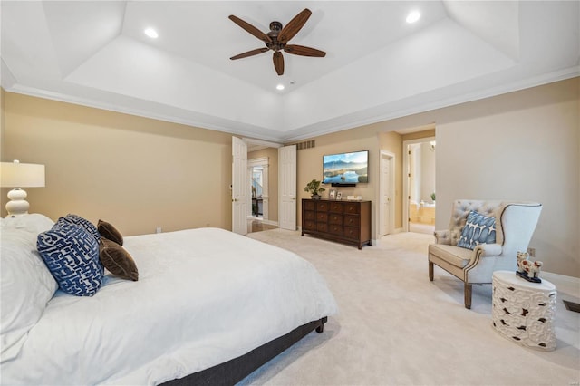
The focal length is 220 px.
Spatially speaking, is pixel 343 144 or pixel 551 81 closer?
pixel 551 81

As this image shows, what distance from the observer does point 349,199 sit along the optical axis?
4980 mm

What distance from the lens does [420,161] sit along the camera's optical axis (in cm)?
787

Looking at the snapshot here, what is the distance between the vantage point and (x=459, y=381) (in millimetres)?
1399

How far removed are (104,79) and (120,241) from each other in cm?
274

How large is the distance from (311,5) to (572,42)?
111 inches

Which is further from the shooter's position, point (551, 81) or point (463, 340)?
point (551, 81)

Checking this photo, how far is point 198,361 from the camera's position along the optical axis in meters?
1.12

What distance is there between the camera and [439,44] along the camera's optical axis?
316cm

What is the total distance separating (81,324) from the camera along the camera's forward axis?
952 mm

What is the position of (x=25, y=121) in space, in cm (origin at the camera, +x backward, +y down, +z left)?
(-322, -103, 384)

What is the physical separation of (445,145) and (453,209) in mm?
1371

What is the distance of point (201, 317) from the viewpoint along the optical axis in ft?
3.91

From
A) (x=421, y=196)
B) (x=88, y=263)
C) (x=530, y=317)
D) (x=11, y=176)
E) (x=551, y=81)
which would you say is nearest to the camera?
(x=88, y=263)

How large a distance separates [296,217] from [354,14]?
4493mm

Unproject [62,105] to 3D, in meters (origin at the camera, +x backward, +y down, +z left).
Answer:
(-3.45, -1.36, 3.55)

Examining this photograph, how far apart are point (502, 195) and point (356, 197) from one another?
238 centimetres

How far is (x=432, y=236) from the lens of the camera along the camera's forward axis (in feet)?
17.6

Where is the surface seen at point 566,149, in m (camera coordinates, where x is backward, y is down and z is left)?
(-2.81, -0.56, -3.52)

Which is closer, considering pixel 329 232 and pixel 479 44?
pixel 479 44

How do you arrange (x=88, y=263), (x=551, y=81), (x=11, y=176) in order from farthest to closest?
1. (x=551, y=81)
2. (x=11, y=176)
3. (x=88, y=263)

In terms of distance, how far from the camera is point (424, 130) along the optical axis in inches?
215

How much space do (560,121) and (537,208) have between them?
157 centimetres
